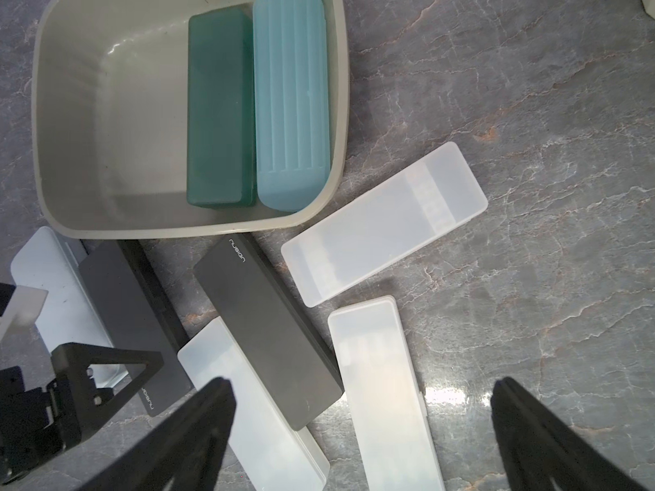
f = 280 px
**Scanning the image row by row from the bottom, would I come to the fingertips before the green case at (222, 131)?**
yes

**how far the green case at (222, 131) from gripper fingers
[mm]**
284mm

